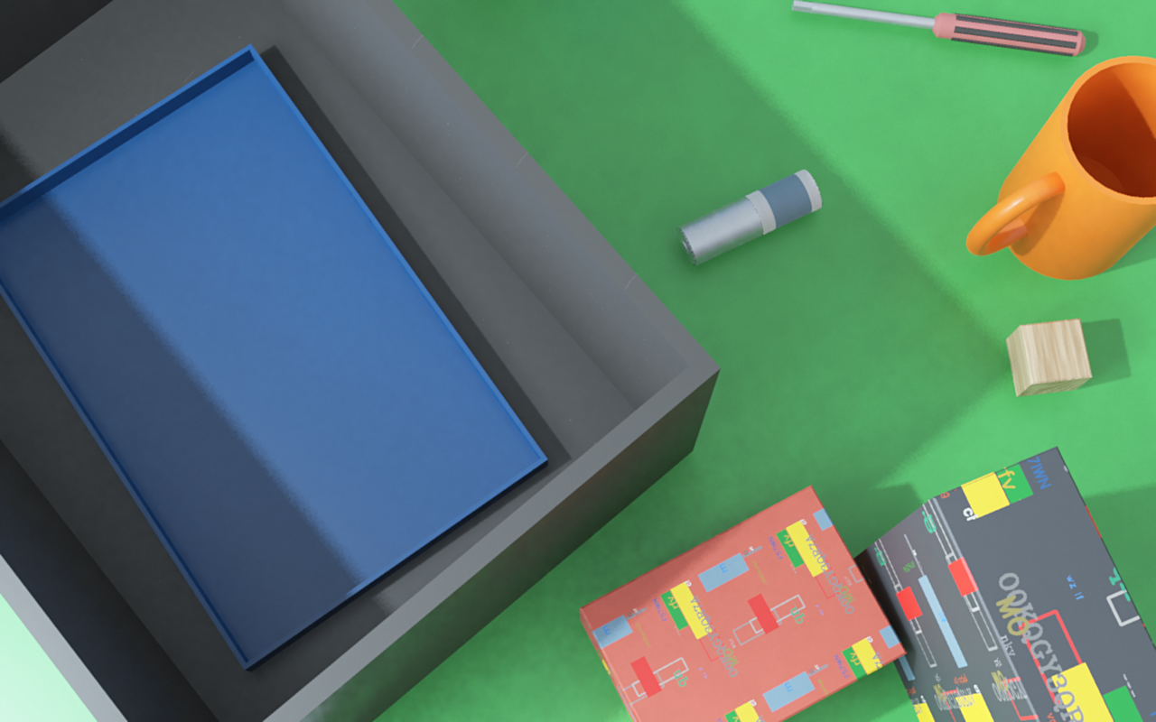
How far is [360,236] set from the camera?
0.808 m

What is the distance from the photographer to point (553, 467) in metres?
0.783

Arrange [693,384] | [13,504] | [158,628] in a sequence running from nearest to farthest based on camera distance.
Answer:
[693,384] → [13,504] → [158,628]

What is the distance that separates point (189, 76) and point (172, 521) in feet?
0.751

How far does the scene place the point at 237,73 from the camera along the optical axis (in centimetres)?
82.9

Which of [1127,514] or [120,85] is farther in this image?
[120,85]

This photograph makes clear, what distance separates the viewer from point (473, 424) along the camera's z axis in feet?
2.575

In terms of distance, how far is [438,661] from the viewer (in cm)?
74.7

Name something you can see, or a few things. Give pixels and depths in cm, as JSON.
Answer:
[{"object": "tray", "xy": [255, 356], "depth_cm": 79.4}, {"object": "box", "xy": [744, 623], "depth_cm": 70.4}]

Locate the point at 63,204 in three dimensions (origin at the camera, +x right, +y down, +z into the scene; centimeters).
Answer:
(-25.6, -7.8, 81.3)

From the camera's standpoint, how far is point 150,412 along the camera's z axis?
78.7 cm

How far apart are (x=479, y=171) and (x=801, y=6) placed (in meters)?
0.225

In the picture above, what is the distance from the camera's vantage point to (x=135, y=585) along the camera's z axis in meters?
0.770

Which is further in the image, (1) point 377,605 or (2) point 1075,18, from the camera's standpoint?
(2) point 1075,18

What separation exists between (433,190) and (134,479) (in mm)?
203

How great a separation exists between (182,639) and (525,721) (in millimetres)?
165

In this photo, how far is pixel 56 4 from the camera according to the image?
0.812 metres

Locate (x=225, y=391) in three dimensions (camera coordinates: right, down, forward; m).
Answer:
(-0.171, 0.015, 0.790)
